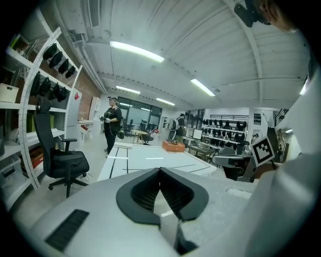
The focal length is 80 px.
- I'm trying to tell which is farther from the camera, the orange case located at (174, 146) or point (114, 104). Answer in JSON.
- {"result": "point (114, 104)"}
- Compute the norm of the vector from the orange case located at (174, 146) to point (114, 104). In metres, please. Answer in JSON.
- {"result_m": 1.88}
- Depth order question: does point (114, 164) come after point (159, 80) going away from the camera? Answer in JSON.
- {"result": false}
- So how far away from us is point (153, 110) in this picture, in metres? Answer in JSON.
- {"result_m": 4.88}
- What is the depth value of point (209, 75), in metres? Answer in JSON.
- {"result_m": 1.86}
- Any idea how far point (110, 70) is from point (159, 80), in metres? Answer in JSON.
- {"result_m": 2.20}
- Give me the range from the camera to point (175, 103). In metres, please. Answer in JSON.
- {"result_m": 4.53}
